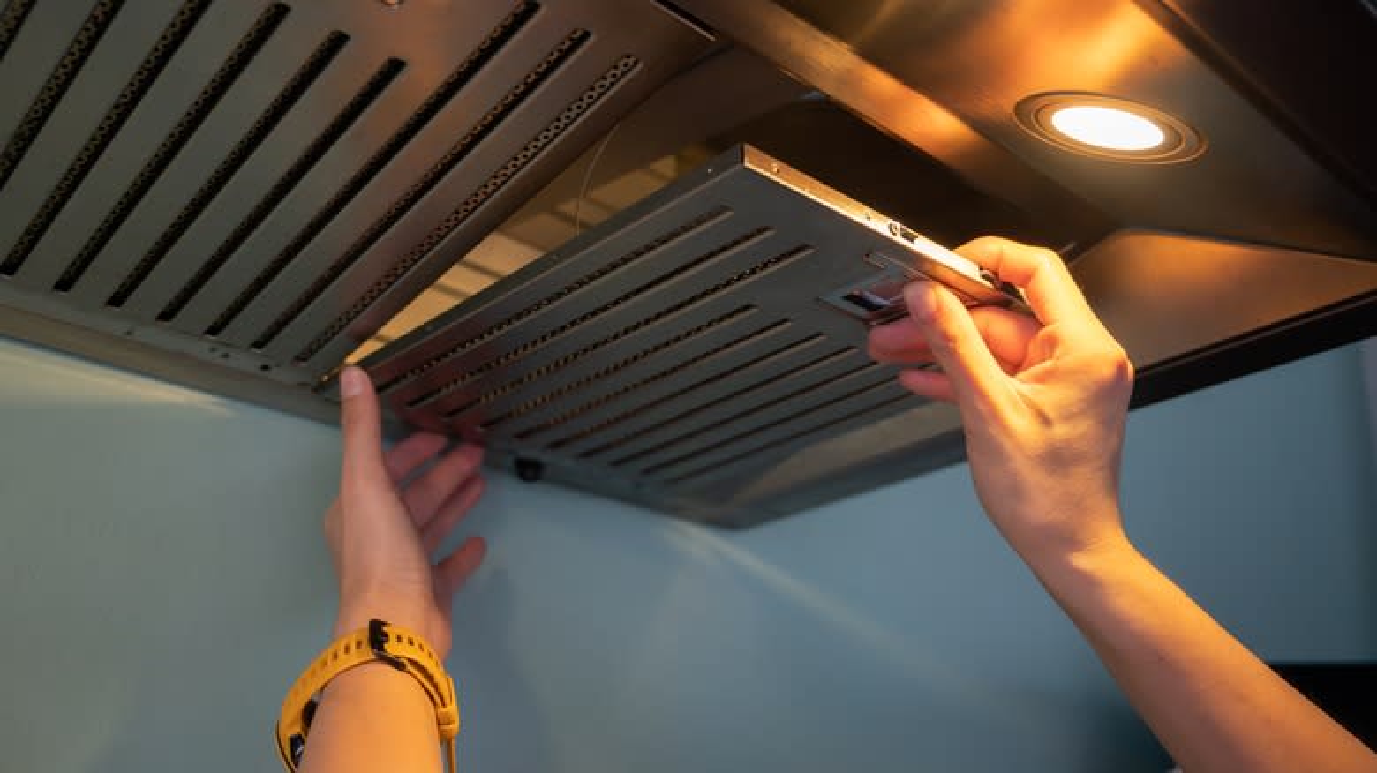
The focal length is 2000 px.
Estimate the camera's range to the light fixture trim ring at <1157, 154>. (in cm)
79.0 cm
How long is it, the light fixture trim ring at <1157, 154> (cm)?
7.5 cm
